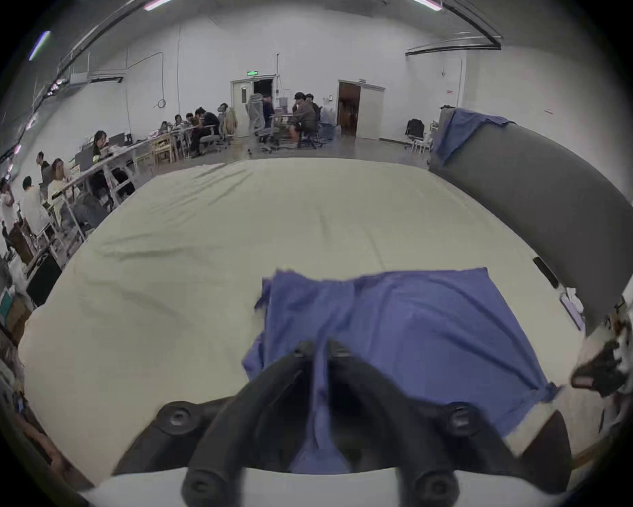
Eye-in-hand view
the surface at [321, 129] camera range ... 16.2 feet
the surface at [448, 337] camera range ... 0.9 feet
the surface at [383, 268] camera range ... 1.3 feet
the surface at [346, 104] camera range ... 17.5 feet
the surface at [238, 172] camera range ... 2.8 feet
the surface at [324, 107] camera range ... 17.5 feet
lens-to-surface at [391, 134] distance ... 20.3 feet
